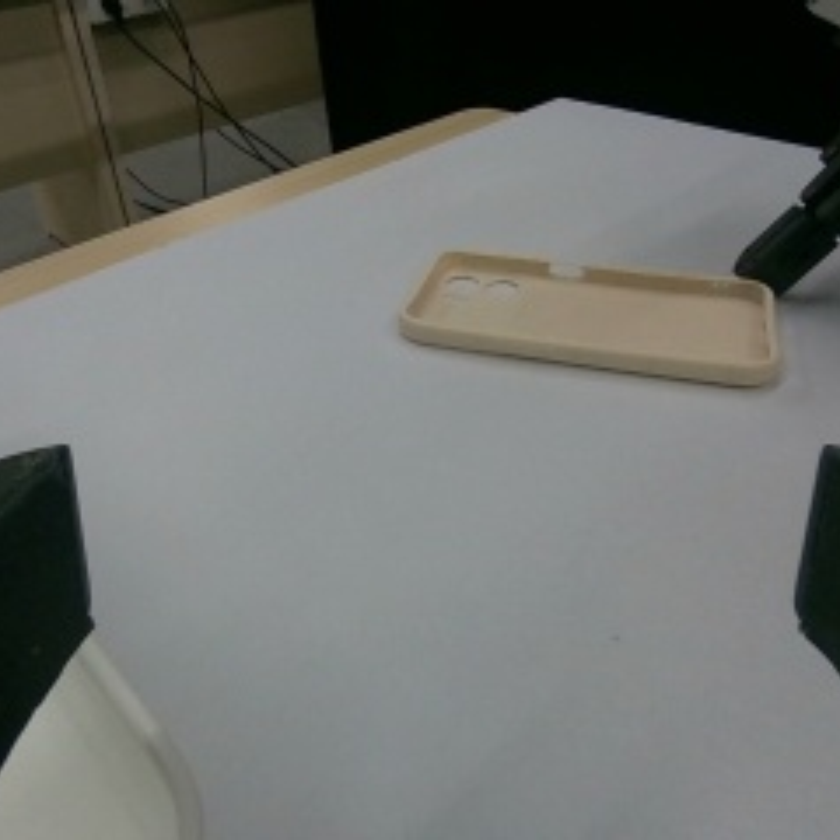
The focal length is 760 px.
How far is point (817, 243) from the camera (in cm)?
35.3
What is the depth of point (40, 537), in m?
0.083
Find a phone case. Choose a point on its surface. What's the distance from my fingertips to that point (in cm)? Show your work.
Where the fingertips would meet: pixel (444, 471), depth ≈ 11.4 cm
Phone case: pixel (635, 323), depth ≈ 36.7 cm
Ahead = object depth - fingertip depth = 36.7 - 11.4 = 25.3 cm
Right of the fingertips ≈ 11.4 cm
Down from the fingertips ≈ -5.5 cm
Distance = √(ahead² + right² + down²) = √(25.3² + 11.4² + (-5.5)²) = 28.3 cm
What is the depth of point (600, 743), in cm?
20.1
